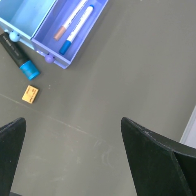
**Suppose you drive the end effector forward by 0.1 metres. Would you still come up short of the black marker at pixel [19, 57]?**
Yep

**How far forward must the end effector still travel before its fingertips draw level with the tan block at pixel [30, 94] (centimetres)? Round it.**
About 14 centimetres

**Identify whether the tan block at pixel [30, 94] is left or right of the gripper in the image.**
Left

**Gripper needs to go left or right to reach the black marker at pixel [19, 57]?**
Left

